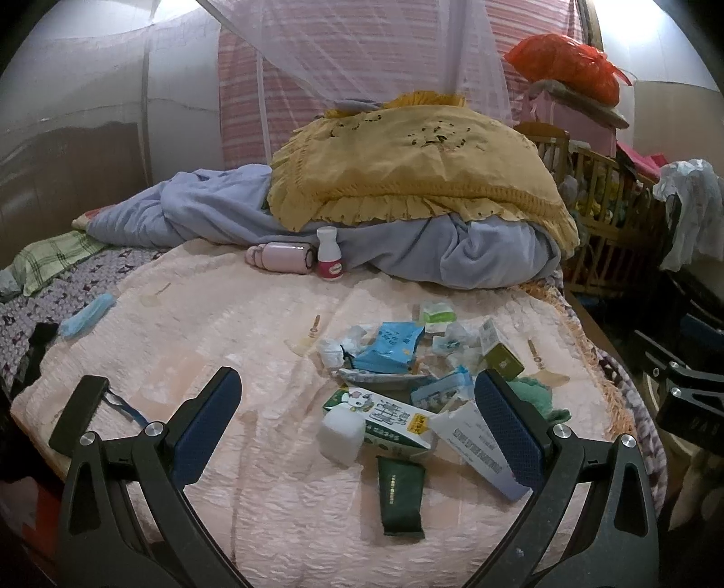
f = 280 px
Which is closer to the camera if you compare the pink bottle located at column 281, row 258 and the yellow pillow located at column 416, row 168?
A) the pink bottle
B) the yellow pillow
B)
If you measured straight from the green milk carton located at column 385, row 416 to the dark green pouch located at column 401, row 495 with a ruler, what would you get?
A) 6.0 in
B) 1.9 in
C) 1.1 in
D) 3.4 in
D)
Depth to the long white box located at column 480, row 446, please.
A) 4.5 in
B) 2.4 in
C) 8.2 in
D) 1.3 in
C)
How far from the camera would you say the surface at column 500, row 264 is?
A) 64.9 in
B) 17.0 in
C) 33.2 in
B)
Find the depth of the green milk carton located at column 385, row 416.
A) 31.0 in
B) 5.9 in
C) 10.3 in
D) 17.8 in
C)
What's the camera's distance to the surface at column 231, row 193?
A) 15.2 in
B) 46.7 in
C) 26.6 in
C)
